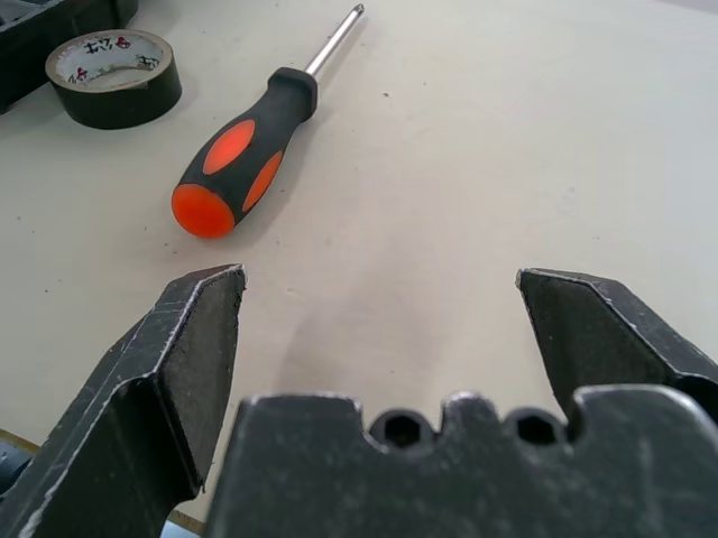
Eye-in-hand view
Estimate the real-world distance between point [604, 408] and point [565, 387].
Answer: About 1.4 inches.
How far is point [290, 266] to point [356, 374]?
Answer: About 1.9 inches.
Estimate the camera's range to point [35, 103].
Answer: About 7.9 inches.
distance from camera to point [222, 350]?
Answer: About 3.3 inches.
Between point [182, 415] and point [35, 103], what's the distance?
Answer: About 8.1 inches.
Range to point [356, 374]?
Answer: About 5.4 inches.
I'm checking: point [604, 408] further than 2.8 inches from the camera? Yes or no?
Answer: No.
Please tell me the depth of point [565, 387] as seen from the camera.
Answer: About 3.3 inches.
